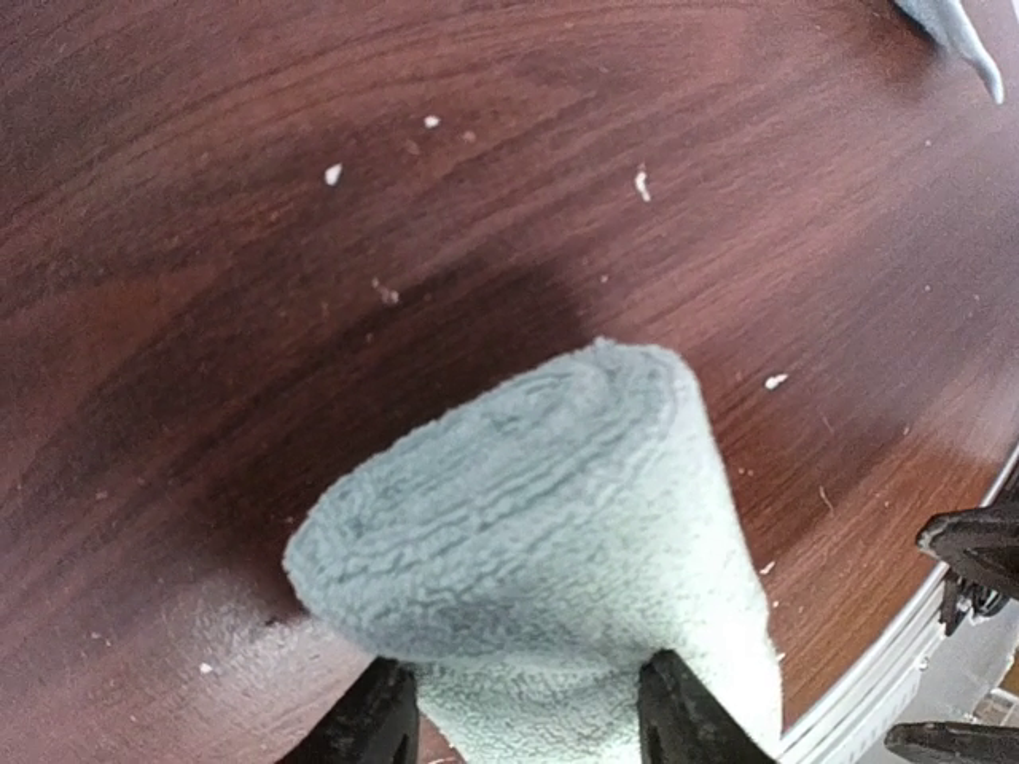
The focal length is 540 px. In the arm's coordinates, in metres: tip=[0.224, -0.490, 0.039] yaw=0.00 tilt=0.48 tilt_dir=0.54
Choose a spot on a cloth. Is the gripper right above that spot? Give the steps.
Cloth: pixel (546, 537)
Where the gripper would land: (529, 675)
Error right in the image: about -0.002 m
Error up in the image: about 0.036 m
Image right, in the arm's axes = (cos(yaw), sin(yaw)) = (cos(0.00), sin(0.00)) = (1.000, 0.000)
Image up, in the arm's axes = (-sin(yaw), cos(yaw)) = (0.000, 1.000)
Move = error right * image right + error up * image up = -0.002 * (1.000, 0.000) + 0.036 * (0.000, 1.000) = (-0.002, 0.036) m
Target = tip + move = (0.224, -0.490) + (-0.002, 0.036) = (0.222, -0.454) m
Distance to move = sqrt((-0.002)^2 + 0.036^2) = 0.036 m
Lined up (within 0.02 m)? 0.036 >= 0.02, so no
